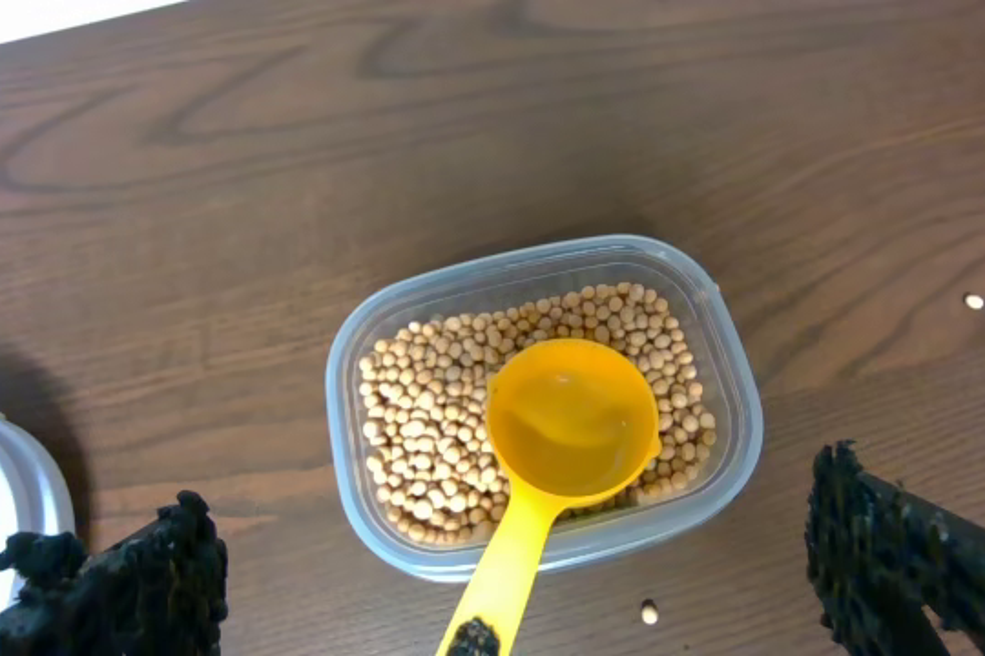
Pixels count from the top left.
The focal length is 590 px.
Query: By how much should the gripper move forward to bring its tips level with the yellow scoop at (573, 420)? Use a full sentence.
Result: The along-axis distance from the fingertips to the yellow scoop at (573, 420) works out to 0.125 meters.
Query: how far do I still have to push forward to be even with the bowl at (500, 281)
Use a full sentence.
Result: In the pointing direction, the distance still to close between the jaws and the bowl at (500, 281) is 0.161 meters.
Query: Is the bowl at (500, 281) within 0.037 meters of the gripper's line of approach? Answer yes or no.
Result: yes
Query: Tell me if the tool tip is pointed at the yellow scoop at (573, 420) with no more than 0.03 meters of miss. Answer yes or no.
Result: no
